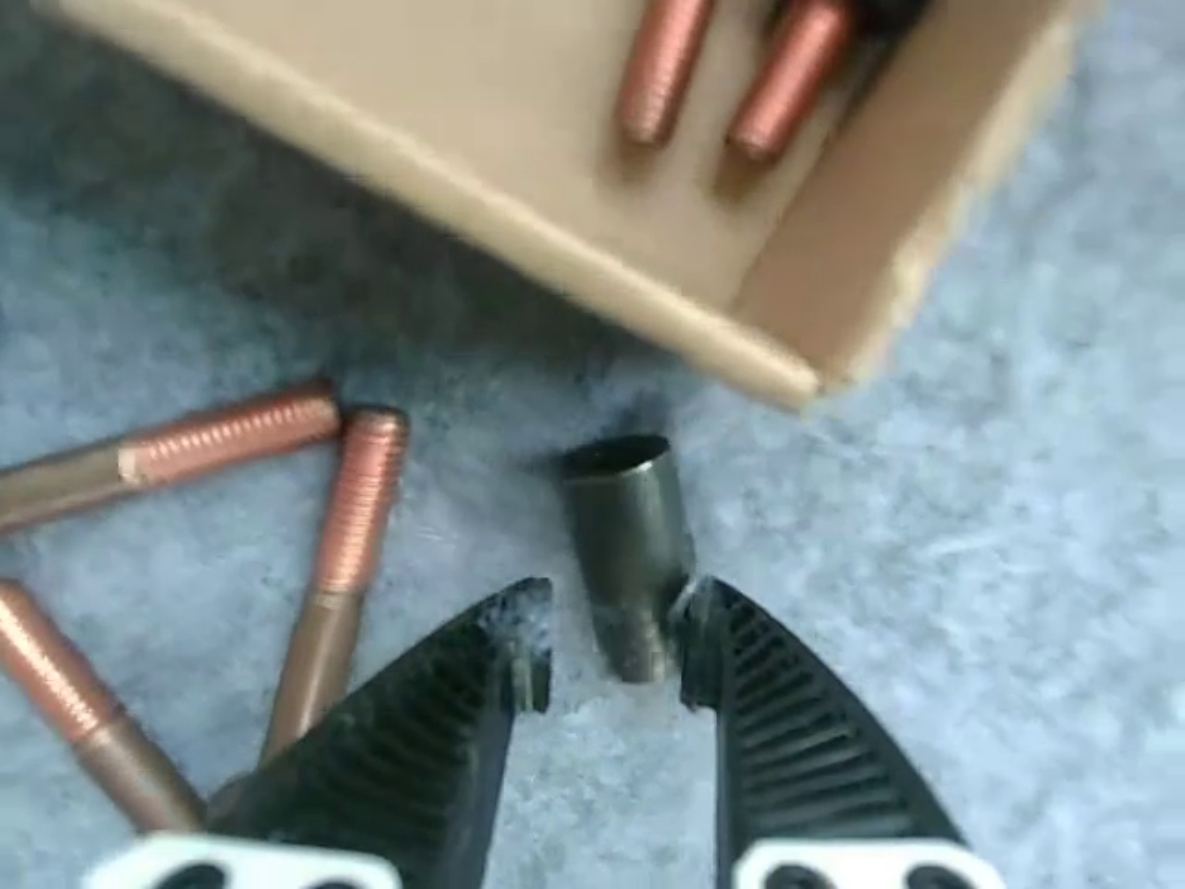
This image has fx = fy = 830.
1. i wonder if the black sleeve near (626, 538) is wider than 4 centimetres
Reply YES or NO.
NO
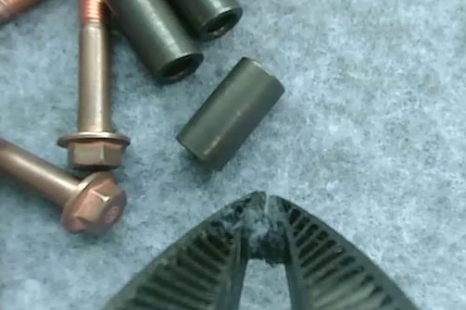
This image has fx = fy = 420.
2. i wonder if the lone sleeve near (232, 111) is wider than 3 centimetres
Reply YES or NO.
NO
